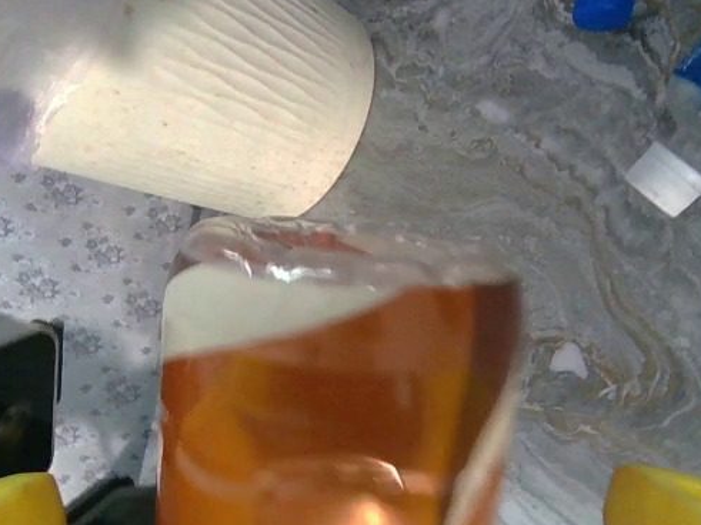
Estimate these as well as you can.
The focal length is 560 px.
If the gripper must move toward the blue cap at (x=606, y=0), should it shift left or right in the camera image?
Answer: right
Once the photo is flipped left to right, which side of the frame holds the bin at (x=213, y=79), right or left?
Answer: right
